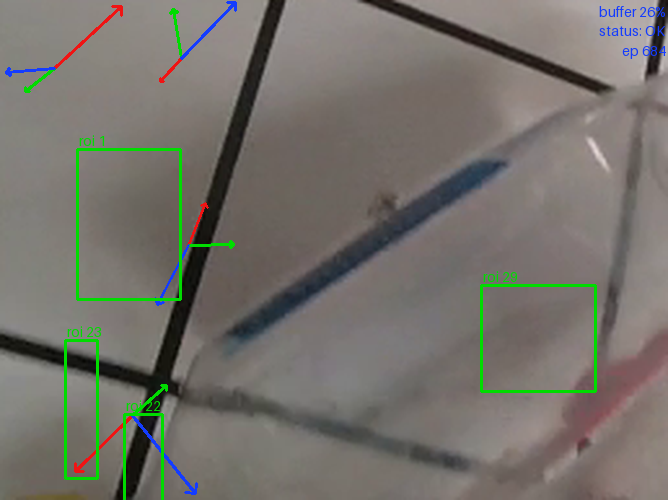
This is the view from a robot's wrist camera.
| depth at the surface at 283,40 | 24 cm |
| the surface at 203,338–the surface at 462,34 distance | 10 cm |
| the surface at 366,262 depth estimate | 19 cm |
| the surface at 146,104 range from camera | 23 cm |
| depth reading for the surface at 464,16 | 25 cm |
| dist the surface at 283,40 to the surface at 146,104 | 4 cm |
